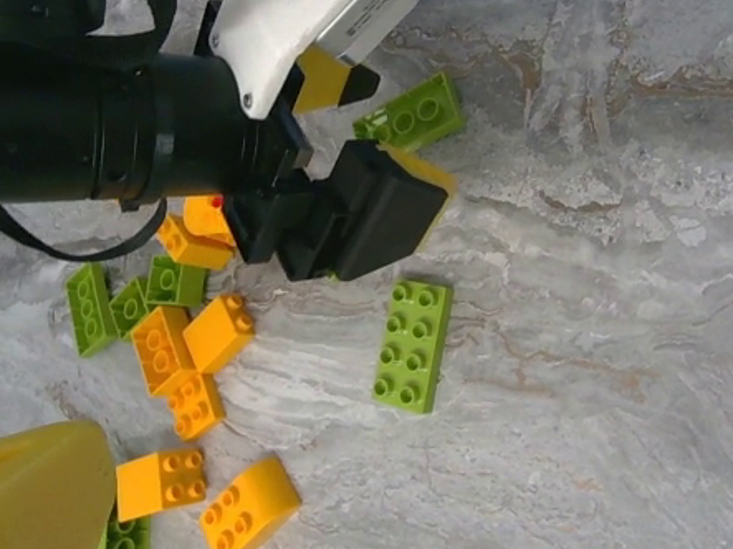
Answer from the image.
Which of the green brick at pixel 421,308 or the orange brick at pixel 222,331 could be slid left, as the camera sees it, without getting any closer to the other? -> the orange brick
From the camera's view, which side of the orange brick at pixel 222,331 faces away from the green brick at pixel 421,308, right or left, so a sideways reach there won't hit the green brick at pixel 421,308? -> left
